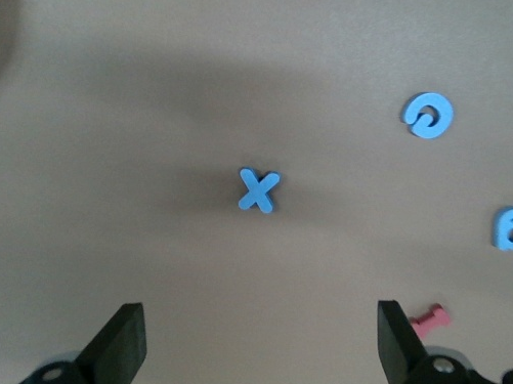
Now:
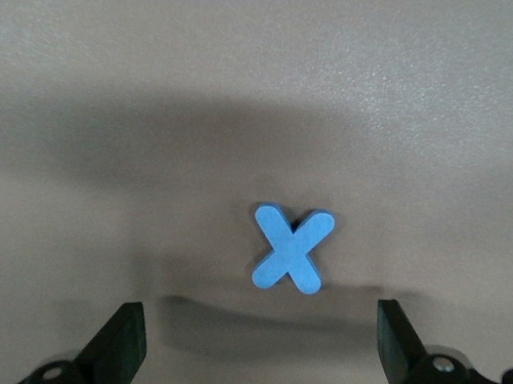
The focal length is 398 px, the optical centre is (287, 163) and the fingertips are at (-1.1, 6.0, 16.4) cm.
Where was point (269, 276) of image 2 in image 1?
[246, 204]
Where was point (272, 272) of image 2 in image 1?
[248, 202]
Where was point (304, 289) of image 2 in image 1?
[264, 210]
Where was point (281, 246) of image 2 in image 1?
[252, 189]
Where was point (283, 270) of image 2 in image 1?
[253, 201]
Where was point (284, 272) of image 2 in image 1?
[254, 202]
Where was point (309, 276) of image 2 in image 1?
[267, 204]
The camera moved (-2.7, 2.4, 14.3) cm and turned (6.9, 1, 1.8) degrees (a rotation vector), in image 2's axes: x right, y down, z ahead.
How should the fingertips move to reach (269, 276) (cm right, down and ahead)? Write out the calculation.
Match in image 1: (246, 204)
Lens distortion: small
Without the rotation = (246, 204) rotated by (-6.9, -1, -1.8) degrees = (240, 255)
Shift in x = 240 - 269 = -29 px
Pixels from centre = 240 - 287 = -47 px
Depth = (focal length * move right - pixels from centre * move ahead) / shift = (398 * (-2.7) - (-47) * 14.3) / (-29) = (-1074.6 - (-672.1)) / (-29) = -402.5 / (-29) = 13.9 cm
Right of the camera = (x - centre x) * depth / focal length = (269 - 287) * 13.9 / 398 = -0.6 cm
Down from the camera = (y - centre y) * depth / focal length = (276 - 163) * 13.9 / 398 = 3.9 cm
Offset = (right, down, depth) - fingertips = (-0.6, 3.9, 13.9) - (-1.1, 6.0, 16.4) = (0.5, -2.1, -2.5) cm
Between the fingers? no
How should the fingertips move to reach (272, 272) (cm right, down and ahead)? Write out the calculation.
Match in image 1: (248, 202)
Lens distortion: small
Without the rotation = (248, 202) rotated by (-6.9, -1, -1.8) degrees = (242, 253)
Shift in x = 242 - 272 = -30 px
Pixels from centre = 242 - 287 = -45 px
Depth = (focal length * move right - pixels from centre * move ahead) / shift = (398 * (-2.7) - (-45) * 14.3) / (-30) = (-1074.6 - (-643.5)) / (-30) = -431.1 / (-30) = 14.4 cm
Right of the camera = (x - centre x) * depth / focal length = (272 - 287) * 14.4 / 398 = -0.5 cm
Down from the camera = (y - centre y) * depth / focal length = (272 - 163) * 14.4 / 398 = 3.9 cm
Offset = (right, down, depth) - fingertips = (-0.5, 3.9, 14.4) - (-1.1, 6.0, 16.4) = (0.6, -2.1, -2.0) cm
Between the fingers? no
